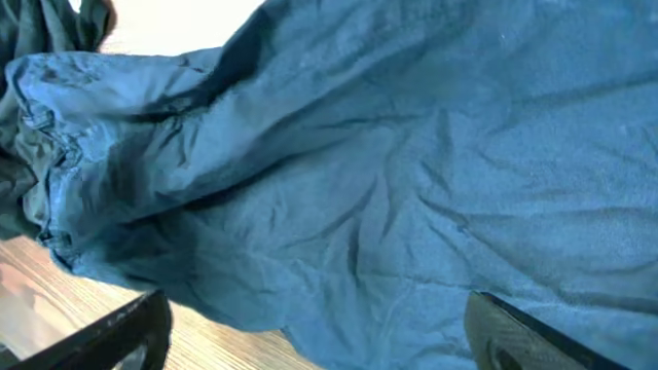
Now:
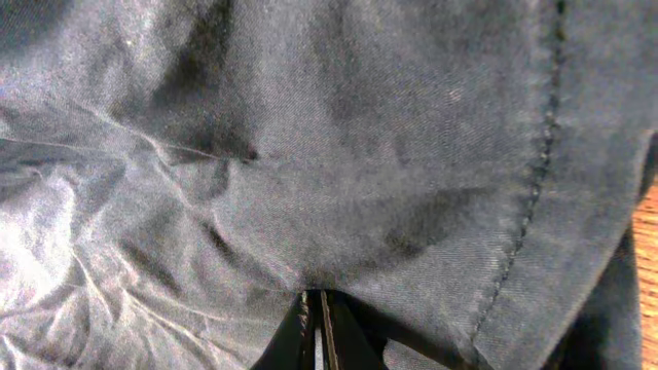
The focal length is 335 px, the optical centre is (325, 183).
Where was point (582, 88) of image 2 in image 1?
out of view
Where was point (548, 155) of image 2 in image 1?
out of view
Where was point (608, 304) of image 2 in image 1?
out of view
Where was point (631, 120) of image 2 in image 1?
out of view
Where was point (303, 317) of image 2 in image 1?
on the gripper
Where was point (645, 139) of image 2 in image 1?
out of view
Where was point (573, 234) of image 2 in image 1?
out of view
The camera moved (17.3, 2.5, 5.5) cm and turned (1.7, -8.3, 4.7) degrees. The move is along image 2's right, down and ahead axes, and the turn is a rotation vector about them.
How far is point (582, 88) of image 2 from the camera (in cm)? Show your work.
Same point in image 1: out of view, so can't triangulate
Estimated depth ~ 6.3 cm
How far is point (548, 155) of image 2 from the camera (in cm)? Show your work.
Same point in image 1: out of view, so can't triangulate
Estimated depth ~ 6.8 cm
